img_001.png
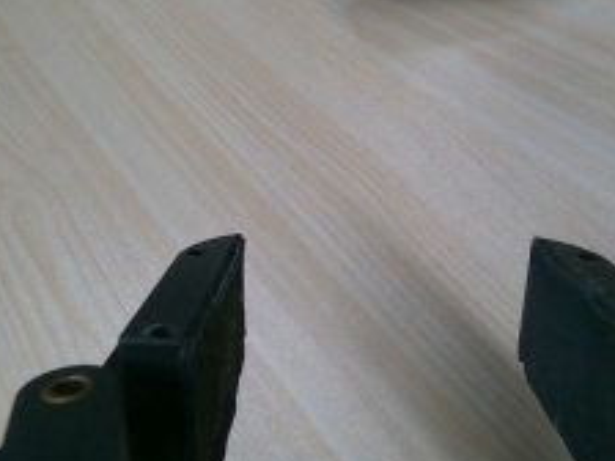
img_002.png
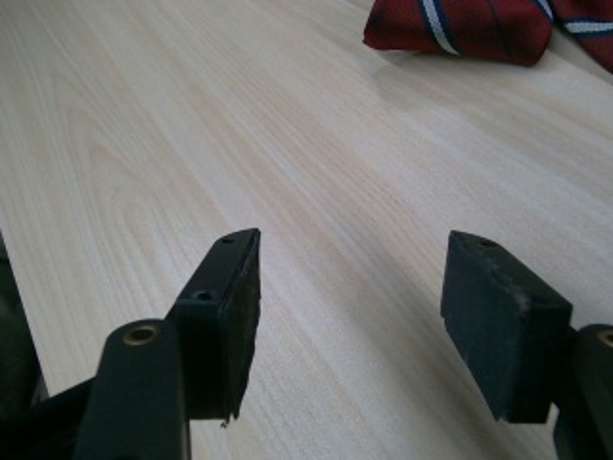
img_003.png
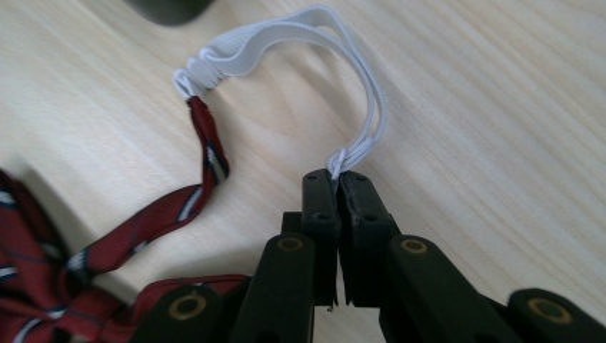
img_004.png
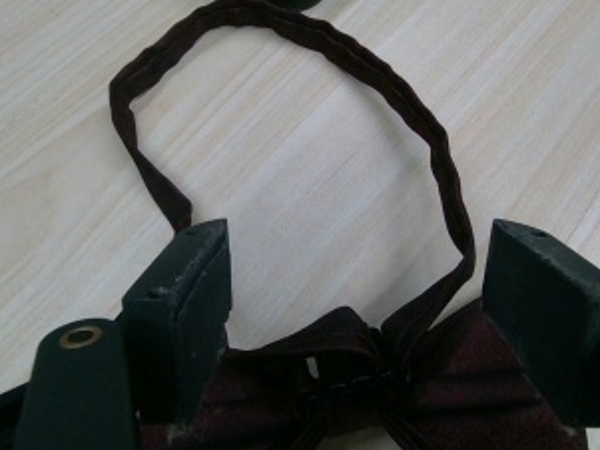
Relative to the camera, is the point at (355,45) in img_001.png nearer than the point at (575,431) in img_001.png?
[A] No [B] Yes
A
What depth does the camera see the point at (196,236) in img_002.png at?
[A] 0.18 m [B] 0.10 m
A
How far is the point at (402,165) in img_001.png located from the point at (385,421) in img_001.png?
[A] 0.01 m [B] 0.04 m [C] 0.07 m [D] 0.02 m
C
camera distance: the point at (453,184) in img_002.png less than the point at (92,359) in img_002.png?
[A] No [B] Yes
B
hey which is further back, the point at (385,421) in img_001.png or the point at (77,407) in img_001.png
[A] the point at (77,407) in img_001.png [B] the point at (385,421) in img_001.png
B
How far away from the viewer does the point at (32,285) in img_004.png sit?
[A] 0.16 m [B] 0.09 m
A
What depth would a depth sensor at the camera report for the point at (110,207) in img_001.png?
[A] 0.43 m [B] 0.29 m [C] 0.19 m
C
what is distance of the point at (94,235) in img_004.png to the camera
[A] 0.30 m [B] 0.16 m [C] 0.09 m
B
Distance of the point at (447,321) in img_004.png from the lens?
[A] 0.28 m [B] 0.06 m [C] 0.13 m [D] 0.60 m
C
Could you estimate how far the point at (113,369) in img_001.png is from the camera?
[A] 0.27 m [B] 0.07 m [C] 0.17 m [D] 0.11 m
B
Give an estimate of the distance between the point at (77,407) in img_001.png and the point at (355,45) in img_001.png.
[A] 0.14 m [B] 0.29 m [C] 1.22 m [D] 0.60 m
A
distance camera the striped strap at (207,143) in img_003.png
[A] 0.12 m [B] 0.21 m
A
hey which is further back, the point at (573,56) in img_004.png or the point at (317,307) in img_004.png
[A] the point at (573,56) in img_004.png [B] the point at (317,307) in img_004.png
A
